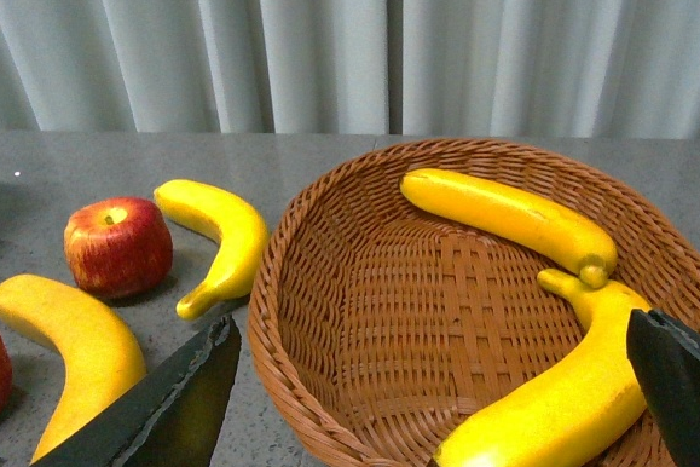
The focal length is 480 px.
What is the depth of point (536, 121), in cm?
63.1
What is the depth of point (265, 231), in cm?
36.5
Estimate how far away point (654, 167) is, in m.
0.54
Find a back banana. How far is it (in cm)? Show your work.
Pixel: (507, 217)
Opposite edges: (413, 171), (615, 264)
Span in the image = sqrt((615 - 413)^2 + (264 - 171)^2) = 222 px
True span ≈ 17.2 cm
Distance from the camera = focal length * true span / span in the image = 480 * 17.2 / 222 = 37.2 cm
